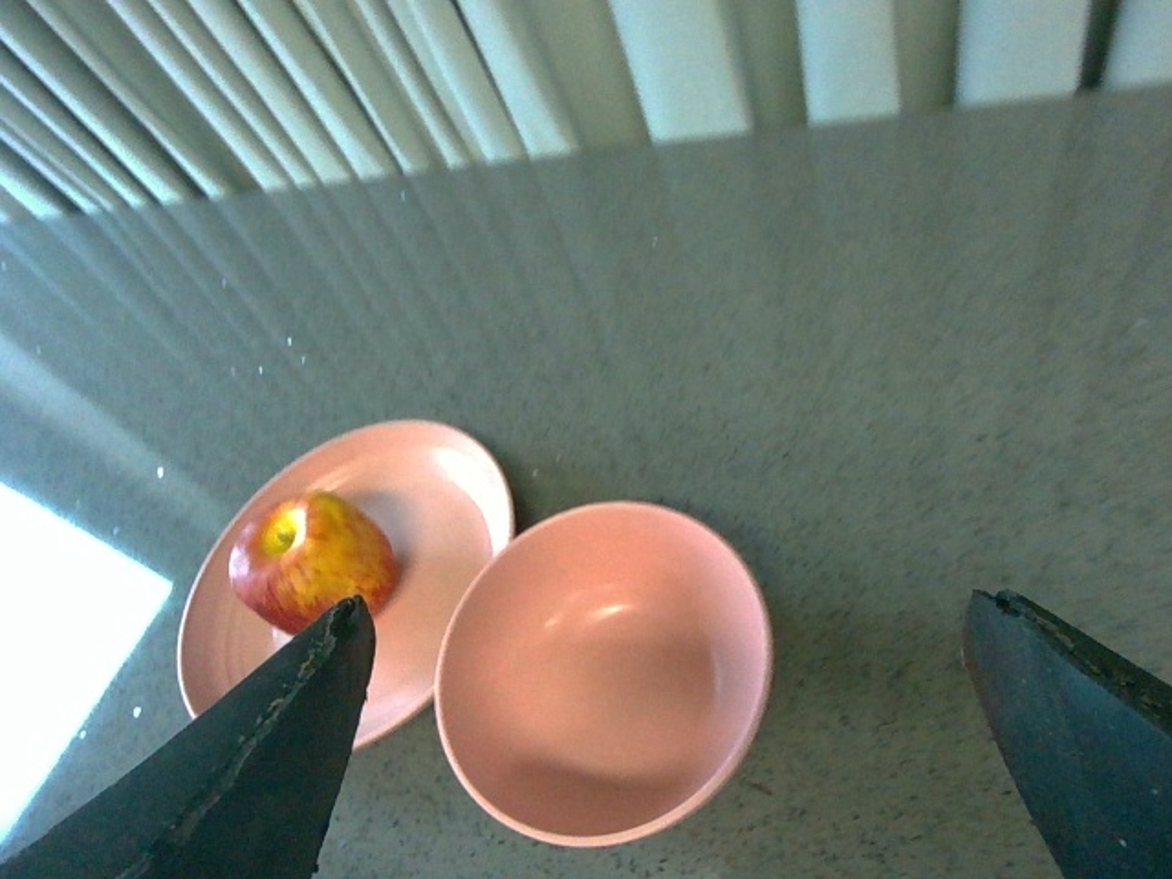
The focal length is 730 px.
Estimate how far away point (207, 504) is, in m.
0.509
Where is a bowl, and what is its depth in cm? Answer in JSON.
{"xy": [605, 672], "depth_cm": 33.1}
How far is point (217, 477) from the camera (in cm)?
52.4
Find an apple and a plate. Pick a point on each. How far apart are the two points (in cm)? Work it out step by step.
Apple: at (312, 553), depth: about 36.7 cm
Plate: at (422, 477), depth: about 45.1 cm
Difference in the image plane: about 5.1 cm
Depth difference = 45.1 - 36.7 = 8.4 cm
Distance = sqrt(difference in the image plane^2 + depth difference^2) = sqrt(5.1^2 + 8.4^2) = 9.8 cm
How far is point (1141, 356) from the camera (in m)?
0.346
